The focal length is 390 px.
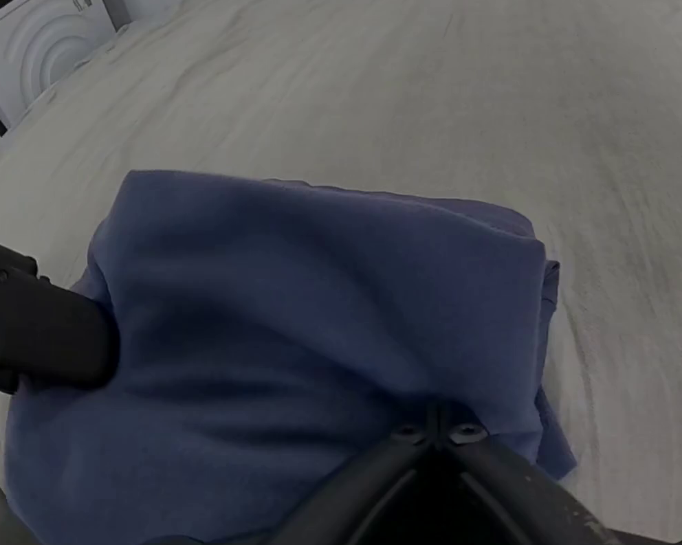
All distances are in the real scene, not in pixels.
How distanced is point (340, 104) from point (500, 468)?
24.1cm

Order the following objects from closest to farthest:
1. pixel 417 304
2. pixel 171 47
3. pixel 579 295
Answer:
pixel 417 304
pixel 579 295
pixel 171 47

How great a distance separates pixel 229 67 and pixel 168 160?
0.474ft

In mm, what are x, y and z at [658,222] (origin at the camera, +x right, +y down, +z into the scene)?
(136, -20, 129)

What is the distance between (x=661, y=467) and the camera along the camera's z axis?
0.08 metres

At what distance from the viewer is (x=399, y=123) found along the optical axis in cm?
22.0

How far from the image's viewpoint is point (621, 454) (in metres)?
0.09

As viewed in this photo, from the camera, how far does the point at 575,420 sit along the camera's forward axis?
10.4 centimetres

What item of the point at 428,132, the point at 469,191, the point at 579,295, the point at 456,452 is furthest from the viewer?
the point at 428,132

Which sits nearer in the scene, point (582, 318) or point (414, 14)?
point (582, 318)

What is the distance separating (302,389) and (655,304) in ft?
0.43

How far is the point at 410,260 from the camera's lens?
0.334ft

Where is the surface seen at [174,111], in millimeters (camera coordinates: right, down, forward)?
(-162, -142, 331)

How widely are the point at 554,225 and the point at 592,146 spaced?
0.205ft

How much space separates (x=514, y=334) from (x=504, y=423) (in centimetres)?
2.6

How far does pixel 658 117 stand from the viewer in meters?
0.16

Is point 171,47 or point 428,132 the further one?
point 171,47

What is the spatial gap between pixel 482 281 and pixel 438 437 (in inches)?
1.64

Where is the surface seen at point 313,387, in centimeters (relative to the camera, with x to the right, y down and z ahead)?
(-1.0, 3.7, 12.5)

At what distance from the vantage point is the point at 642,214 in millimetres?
133

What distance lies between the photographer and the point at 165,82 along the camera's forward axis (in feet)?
1.31

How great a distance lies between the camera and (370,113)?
23.5 cm
